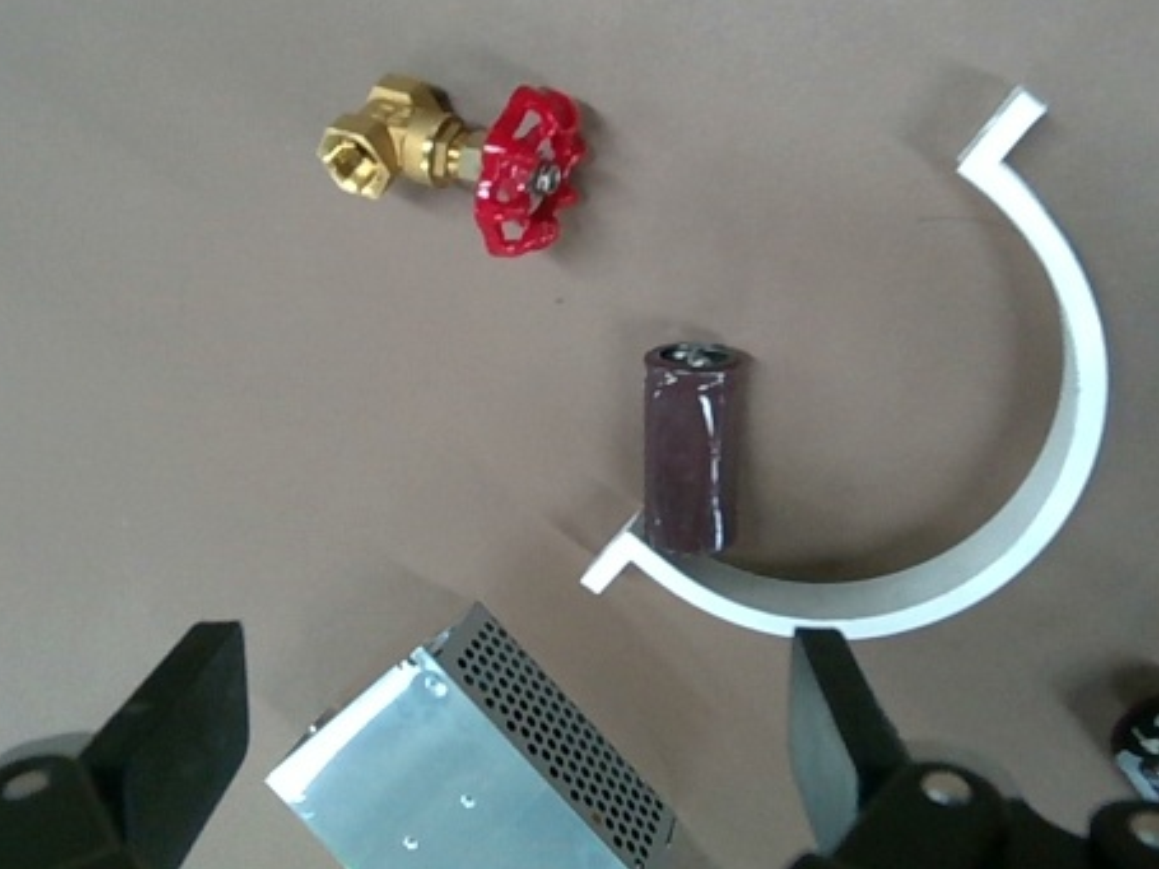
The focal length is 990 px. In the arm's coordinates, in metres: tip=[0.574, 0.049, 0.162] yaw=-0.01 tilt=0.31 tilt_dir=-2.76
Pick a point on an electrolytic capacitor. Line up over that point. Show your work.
Electrolytic capacitor: pixel (691, 378)
Spot straight below the gripper: (676, 423)
Gap right in the picture ≈ 0.004 m
Gap up in the picture ≈ 0.014 m
Picture right, in the arm's axes = (cos(yaw), sin(yaw)) = (cos(-0.01), sin(-0.01)) = (1.000, -0.010)
Picture up, in the arm's axes = (-sin(yaw), cos(yaw)) = (0.010, 1.000)
Move = gap right * picture right + gap up * picture up = 0.004 * (1.000, -0.010) + 0.014 * (0.010, 1.000) = (0.004, 0.014) m
Goal = tip + move = (0.574, 0.049) + (0.004, 0.014) = (0.578, 0.063) m
Distance to move = sqrt(0.004^2 + 0.014^2) = 0.015 m
Lined up before moving (within 0.02 m)? 0.015 < 0.02, so yes
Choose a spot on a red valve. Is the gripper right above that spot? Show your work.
Red valve: pixel (533, 149)
Spot straight below the gripper: (676, 423)
Gap right in the picture ≈ -0.038 m
Gap up in the picture ≈ 0.083 m
Picture right, in the arm's axes = (cos(yaw), sin(yaw)) = (cos(-0.01), sin(-0.01)) = (1.000, -0.010)
Picture up, in the arm's axes = (-sin(yaw), cos(yaw)) = (0.010, 1.000)
Move = gap right * picture right + gap up * picture up = -0.038 * (1.000, -0.010) + 0.083 * (0.010, 1.000) = (-0.037, 0.083) m
Goal = tip + move = (0.574, 0.049) + (-0.037, 0.083) = (0.537, 0.132) m
Distance to move = sqrt((-0.037)^2 + 0.083^2) = 0.091 m
Lined up (within 0.02 m)? 0.091 >= 0.02, so no
